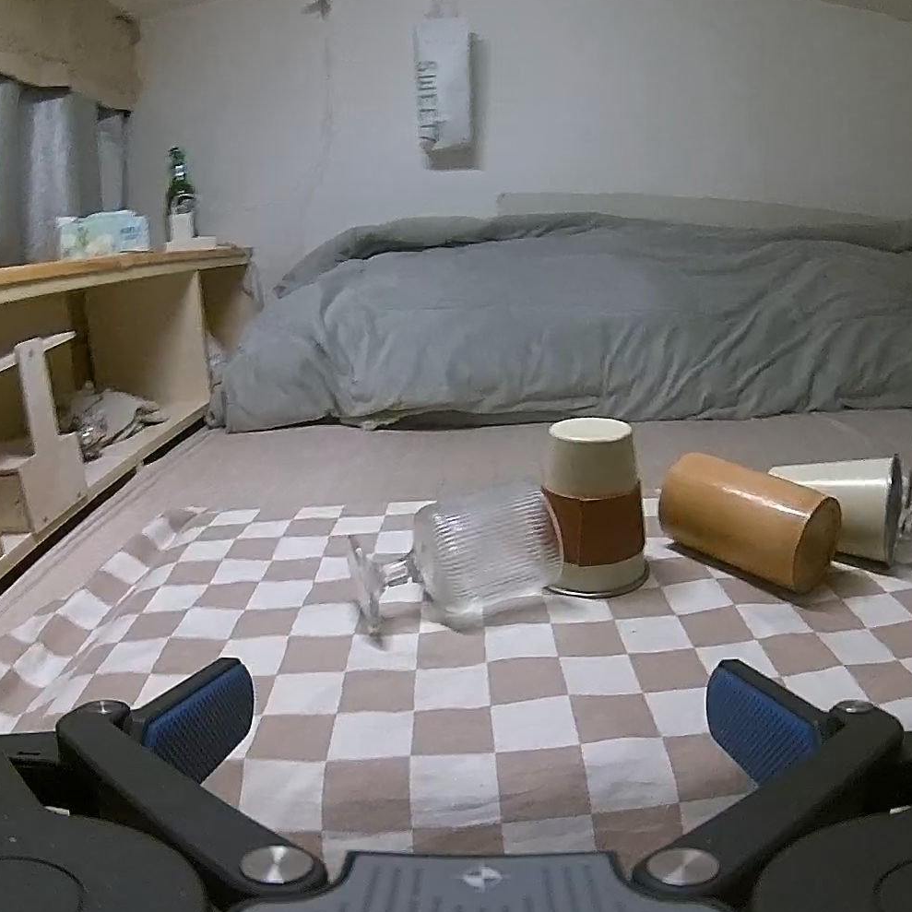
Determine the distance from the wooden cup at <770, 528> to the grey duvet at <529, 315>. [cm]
83.3
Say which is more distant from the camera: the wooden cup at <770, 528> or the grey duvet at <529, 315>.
grey duvet
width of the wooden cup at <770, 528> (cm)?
6.7
